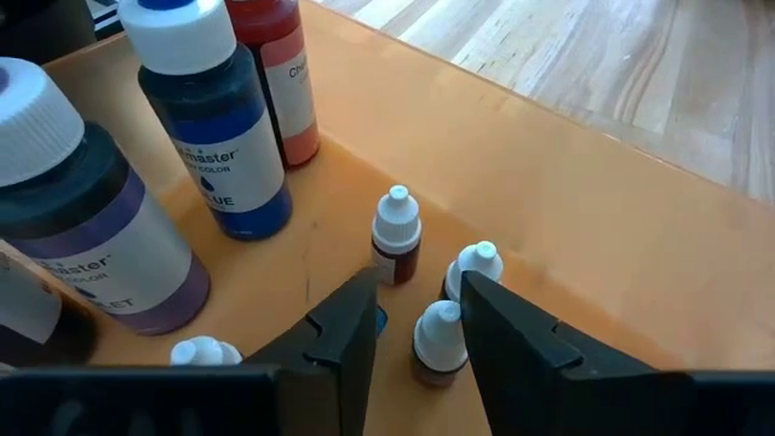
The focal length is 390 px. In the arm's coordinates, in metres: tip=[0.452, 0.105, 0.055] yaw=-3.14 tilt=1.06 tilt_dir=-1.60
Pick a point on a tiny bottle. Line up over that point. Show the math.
Tiny bottle: at (438, 339)
Spot straight below the gripper: (421, 311)
Offset right in the picture ~ 0.004 m
Offset up in the picture ~ -0.008 m
Picture right, in the arm's axes = (cos(yaw), sin(yaw)) = (cos(-3.14), sin(-3.14)) = (-1.000, -0.002)
Picture up, in the arm's axes = (-sin(yaw), cos(yaw)) = (0.002, -1.000)
Move = offset right * picture right + offset up * picture up = 0.004 * (-1.000, -0.002) + (-0.008) * (0.002, -1.000) = (-0.004, 0.008) m
New position = tip + move = (0.452, 0.105) + (-0.004, 0.008) = (0.448, 0.113) m
Length of the move = sqrt((-0.004)**2 + 0.008**2) = 0.009 m
Lined up to begin with (within 0.02 m)? 0.009 < 0.02, so yes
